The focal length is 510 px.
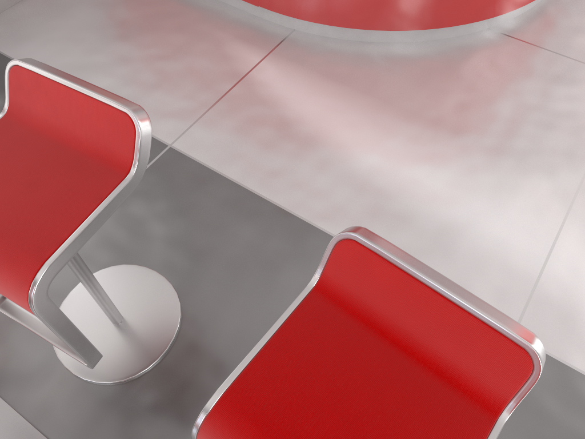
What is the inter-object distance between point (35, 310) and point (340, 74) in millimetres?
1796

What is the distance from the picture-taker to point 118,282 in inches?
69.6

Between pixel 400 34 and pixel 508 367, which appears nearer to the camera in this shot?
pixel 508 367

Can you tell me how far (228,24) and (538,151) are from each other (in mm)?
1613

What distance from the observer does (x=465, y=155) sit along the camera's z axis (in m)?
2.10

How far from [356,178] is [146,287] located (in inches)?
35.8

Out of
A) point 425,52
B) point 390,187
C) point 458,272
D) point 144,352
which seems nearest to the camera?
point 144,352

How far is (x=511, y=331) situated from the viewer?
78 cm

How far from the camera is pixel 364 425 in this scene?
0.81 m

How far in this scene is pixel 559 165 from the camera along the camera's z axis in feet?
6.80

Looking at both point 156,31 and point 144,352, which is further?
point 156,31

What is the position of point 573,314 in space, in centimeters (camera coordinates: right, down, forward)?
(95, 32, 171)

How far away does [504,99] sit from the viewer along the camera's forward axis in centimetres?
229

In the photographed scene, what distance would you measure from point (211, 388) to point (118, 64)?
1.64 m

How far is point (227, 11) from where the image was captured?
2669 millimetres

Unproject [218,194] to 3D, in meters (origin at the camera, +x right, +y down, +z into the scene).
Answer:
(-0.29, -0.10, 1.99)

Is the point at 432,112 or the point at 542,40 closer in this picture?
the point at 432,112

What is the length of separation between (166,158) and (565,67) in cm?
191

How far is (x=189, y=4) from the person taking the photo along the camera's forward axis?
2701 mm

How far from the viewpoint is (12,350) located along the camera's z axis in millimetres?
1645

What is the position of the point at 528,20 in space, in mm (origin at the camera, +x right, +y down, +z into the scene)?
(1216, -1024, 2614)

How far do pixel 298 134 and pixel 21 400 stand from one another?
55.2 inches

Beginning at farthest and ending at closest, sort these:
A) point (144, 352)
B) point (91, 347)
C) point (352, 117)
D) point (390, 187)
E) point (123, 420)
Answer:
point (352, 117) > point (390, 187) > point (144, 352) > point (123, 420) > point (91, 347)
